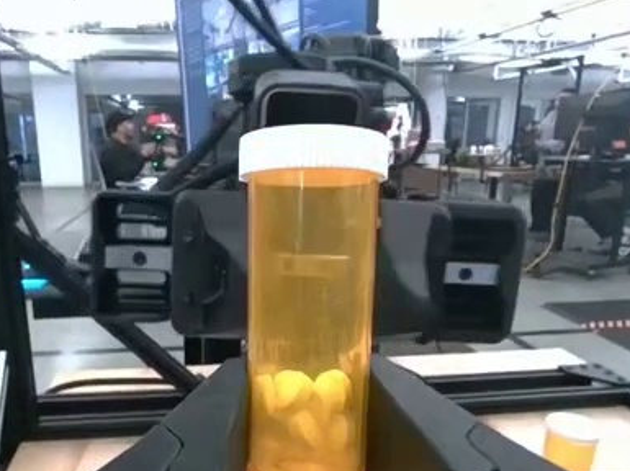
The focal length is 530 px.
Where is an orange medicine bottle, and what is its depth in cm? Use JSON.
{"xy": [313, 165], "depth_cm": 8.3}
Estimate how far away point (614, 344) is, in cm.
309.2
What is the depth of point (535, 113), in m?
4.837
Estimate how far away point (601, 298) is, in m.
3.930
